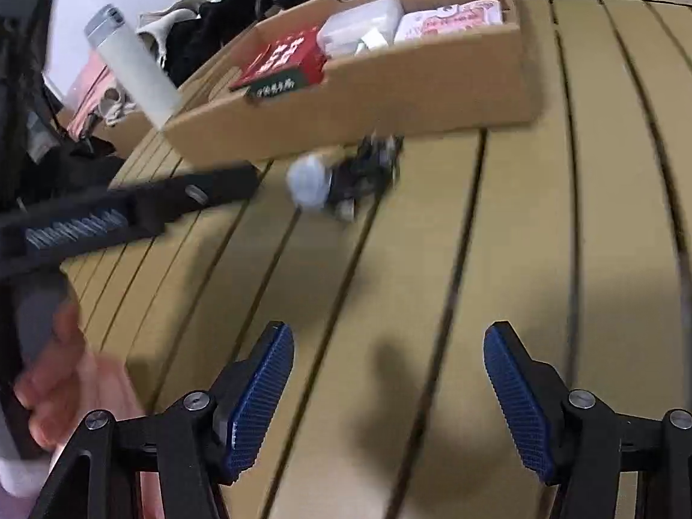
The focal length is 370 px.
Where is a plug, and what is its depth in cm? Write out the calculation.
Location: (369, 172)
Opposite edges: (291, 198), (395, 169)
Size in the image = sqrt((395 - 291)^2 + (198 - 169)^2) = 108 px
True size ≈ 6.9 cm
Depth = focal length * true size / size in the image = 370 * 6.9 / 108 = 23.6 cm
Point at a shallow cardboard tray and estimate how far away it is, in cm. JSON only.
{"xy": [396, 94], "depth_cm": 21.5}
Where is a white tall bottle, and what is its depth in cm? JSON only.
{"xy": [134, 70], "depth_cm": 38.5}
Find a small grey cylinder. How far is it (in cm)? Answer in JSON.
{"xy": [309, 182], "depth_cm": 22.8}
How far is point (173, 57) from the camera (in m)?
0.611
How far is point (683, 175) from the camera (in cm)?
15.7
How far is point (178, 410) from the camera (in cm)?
6.7
